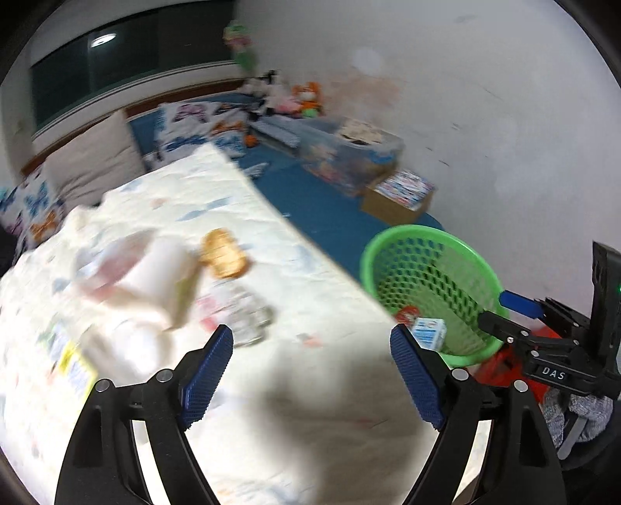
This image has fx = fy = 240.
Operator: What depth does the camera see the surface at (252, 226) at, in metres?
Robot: The camera is 0.326 metres from the surface at (252, 226).
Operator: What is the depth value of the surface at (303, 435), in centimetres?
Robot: Approximately 15.9 centimetres.
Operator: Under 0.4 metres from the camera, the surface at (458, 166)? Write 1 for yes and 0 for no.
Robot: 0
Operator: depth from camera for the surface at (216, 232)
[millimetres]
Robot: Somewhere near 280 millimetres.
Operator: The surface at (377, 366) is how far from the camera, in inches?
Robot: It's about 8.1 inches away.
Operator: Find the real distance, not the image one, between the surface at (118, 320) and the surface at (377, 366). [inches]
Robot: Looks like 11.4 inches.
